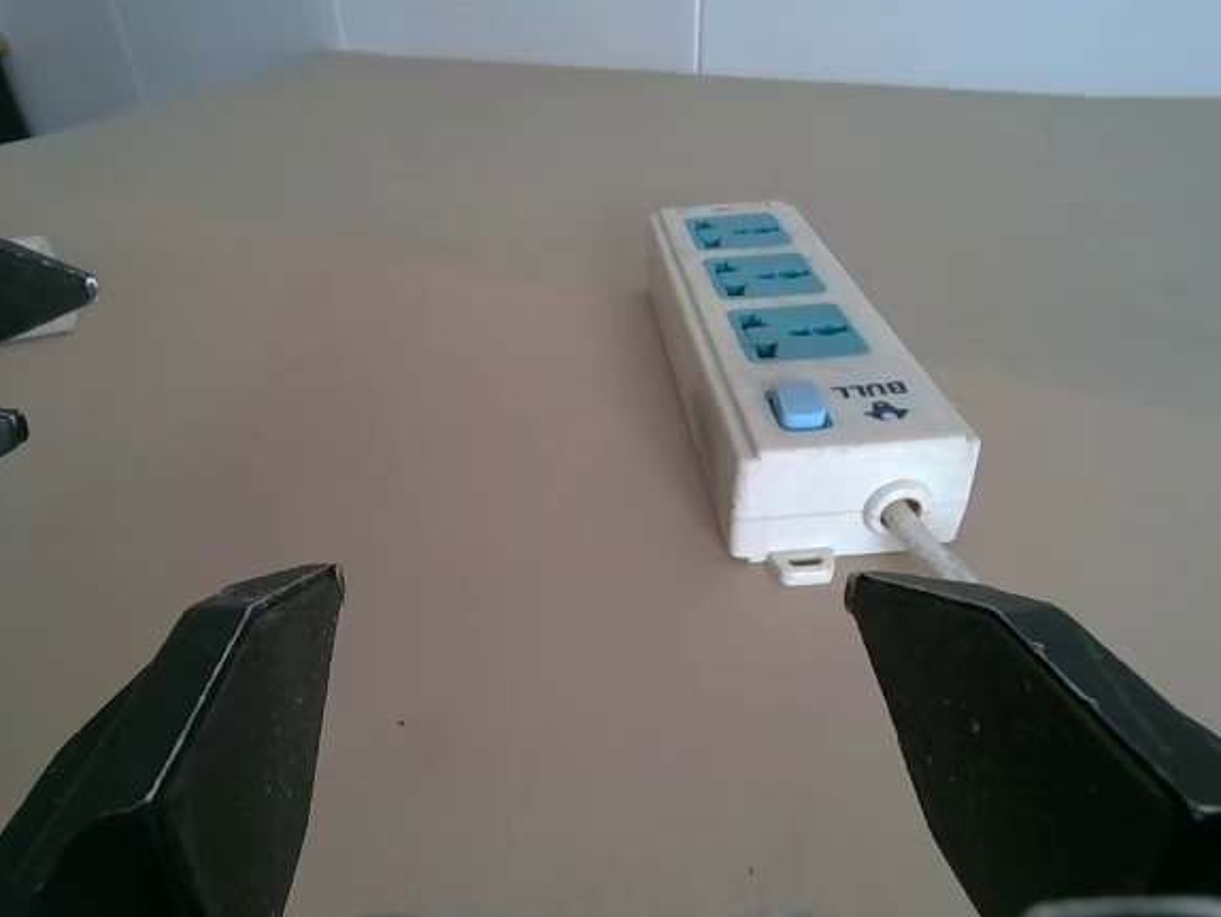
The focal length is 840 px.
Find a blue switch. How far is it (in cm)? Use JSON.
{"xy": [798, 403], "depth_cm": 21.9}
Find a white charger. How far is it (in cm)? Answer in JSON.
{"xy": [830, 445], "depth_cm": 21.0}
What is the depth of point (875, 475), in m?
0.213
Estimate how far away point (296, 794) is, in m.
0.083
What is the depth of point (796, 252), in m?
0.309
